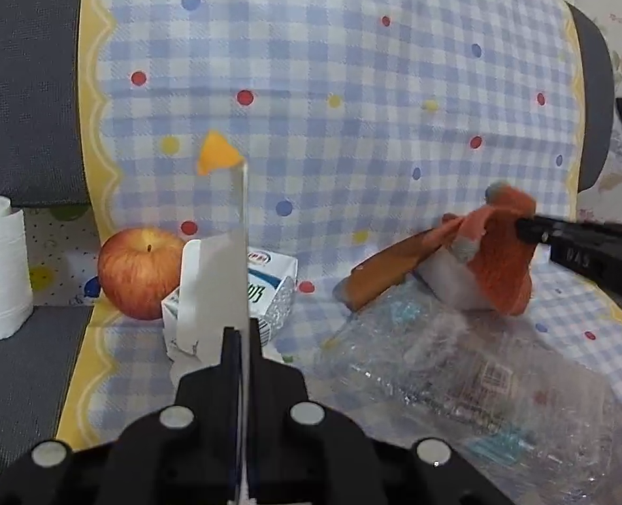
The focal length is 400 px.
[INFO] the spot at pixel (358, 155) camera depth: 33.7cm.
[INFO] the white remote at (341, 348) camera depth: Not visible.
[INFO] measured depth of the blue checked cloth at (304, 60): 28.7cm.
